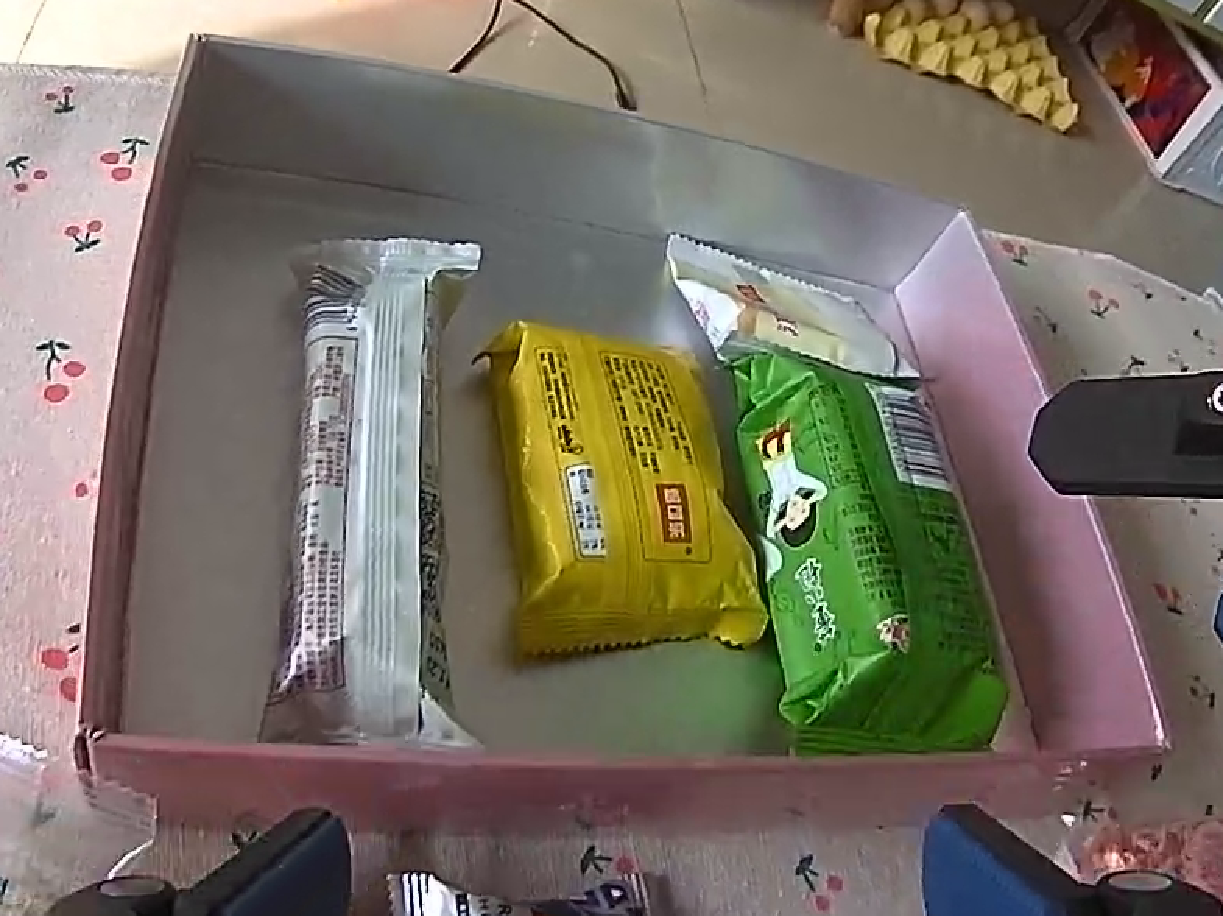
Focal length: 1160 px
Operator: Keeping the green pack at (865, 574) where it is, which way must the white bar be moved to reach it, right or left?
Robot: right
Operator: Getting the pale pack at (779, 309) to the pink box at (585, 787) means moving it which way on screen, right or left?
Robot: left
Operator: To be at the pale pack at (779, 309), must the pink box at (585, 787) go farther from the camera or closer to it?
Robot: farther
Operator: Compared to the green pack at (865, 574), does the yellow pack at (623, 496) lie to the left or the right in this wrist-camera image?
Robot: left
